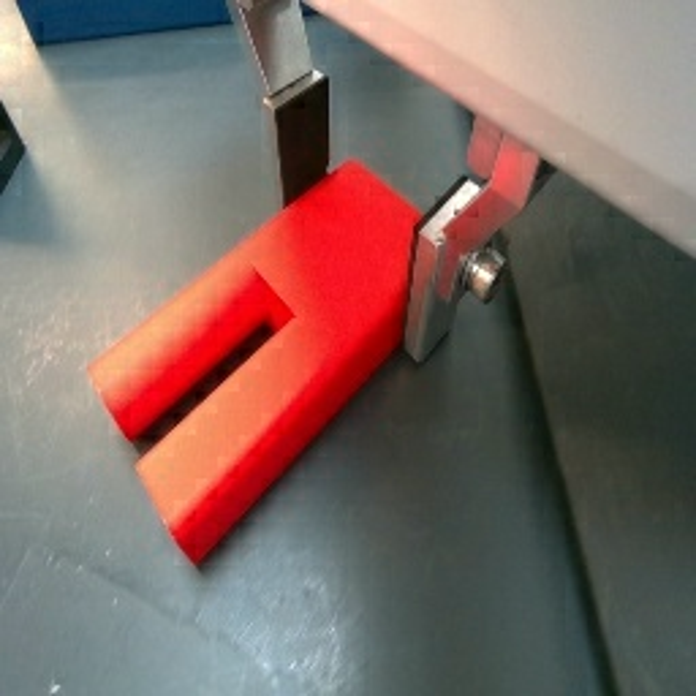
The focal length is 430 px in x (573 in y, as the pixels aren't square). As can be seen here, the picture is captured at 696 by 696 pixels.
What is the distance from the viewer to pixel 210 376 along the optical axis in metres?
0.144

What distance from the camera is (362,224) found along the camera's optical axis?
0.149 meters

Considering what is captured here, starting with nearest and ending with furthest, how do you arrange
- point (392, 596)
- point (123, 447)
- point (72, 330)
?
point (392, 596)
point (123, 447)
point (72, 330)

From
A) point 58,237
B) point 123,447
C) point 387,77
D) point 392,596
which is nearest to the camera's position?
point 392,596

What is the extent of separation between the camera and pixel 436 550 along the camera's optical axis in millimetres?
109

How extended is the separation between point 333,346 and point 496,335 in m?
0.055

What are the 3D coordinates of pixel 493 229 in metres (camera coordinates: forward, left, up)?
(0.108, -0.039, 0.023)

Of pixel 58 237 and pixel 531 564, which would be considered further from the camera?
pixel 58 237

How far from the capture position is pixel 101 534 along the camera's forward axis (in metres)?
0.114

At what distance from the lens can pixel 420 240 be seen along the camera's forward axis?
0.115m

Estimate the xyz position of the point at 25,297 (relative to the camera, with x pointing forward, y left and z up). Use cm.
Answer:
(15.4, 11.5, 1.4)

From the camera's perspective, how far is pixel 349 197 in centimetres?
15.6

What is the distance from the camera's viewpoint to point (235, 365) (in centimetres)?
14.7

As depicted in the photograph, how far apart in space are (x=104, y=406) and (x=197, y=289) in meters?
0.040

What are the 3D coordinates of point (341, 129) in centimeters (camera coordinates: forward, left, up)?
(19.6, -0.1, 7.6)

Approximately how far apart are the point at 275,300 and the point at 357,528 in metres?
0.060

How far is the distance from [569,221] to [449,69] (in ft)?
0.260

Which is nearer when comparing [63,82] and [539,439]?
[539,439]

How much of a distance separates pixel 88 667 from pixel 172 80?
20.5 centimetres

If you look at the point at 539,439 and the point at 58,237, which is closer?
the point at 539,439

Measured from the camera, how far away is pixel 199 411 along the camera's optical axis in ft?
0.388

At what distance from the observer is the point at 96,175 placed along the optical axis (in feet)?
0.611

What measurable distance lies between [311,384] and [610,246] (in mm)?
88
